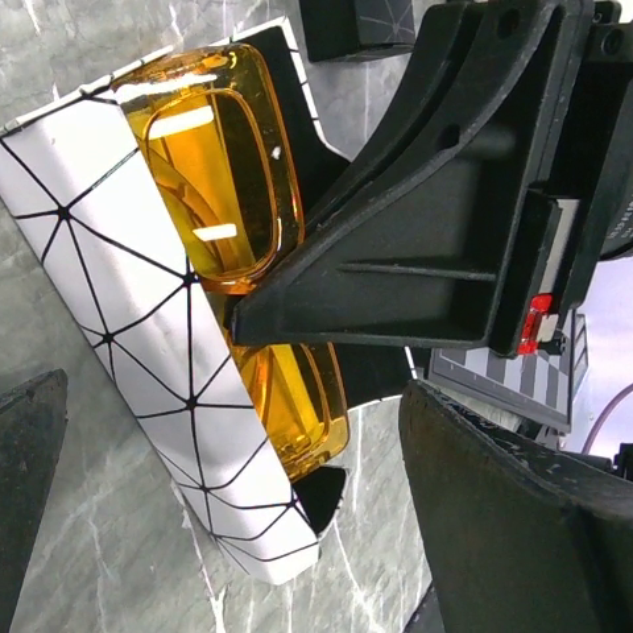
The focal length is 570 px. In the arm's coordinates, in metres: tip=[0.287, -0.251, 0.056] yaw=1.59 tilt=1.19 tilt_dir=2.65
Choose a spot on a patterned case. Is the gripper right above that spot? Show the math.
Patterned case: at (63, 164)
Where the gripper would land: (191, 384)
Gap right in the image ~ -0.040 m
Gap up in the image ~ 0.053 m
Image right, in the arm's axes = (cos(yaw), sin(yaw)) = (cos(1.59), sin(1.59)) = (-0.019, 1.000)
Image up, in the arm's axes = (-sin(yaw), cos(yaw)) = (-1.000, -0.019)
Move = gap right * image right + gap up * image up = -0.040 * (-0.019, 1.000) + 0.053 * (-1.000, -0.019) = (-0.052, -0.041) m
Goal = tip + move = (0.287, -0.251) + (-0.052, -0.041) = (0.235, -0.292) m
Length of the move = sqrt((-0.052)**2 + (-0.041)**2) = 0.066 m
Lined up (within 0.02 m)? 0.066 >= 0.02, so no
